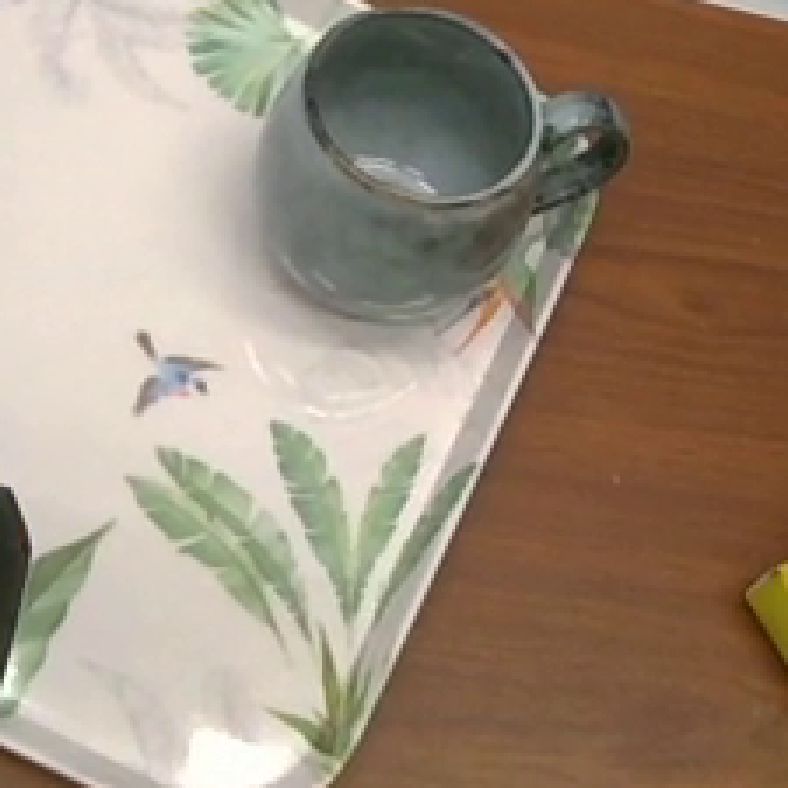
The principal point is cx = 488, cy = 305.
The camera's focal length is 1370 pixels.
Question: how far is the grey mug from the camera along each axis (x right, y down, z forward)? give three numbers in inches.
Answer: (-1.0, -2.1, 19.1)

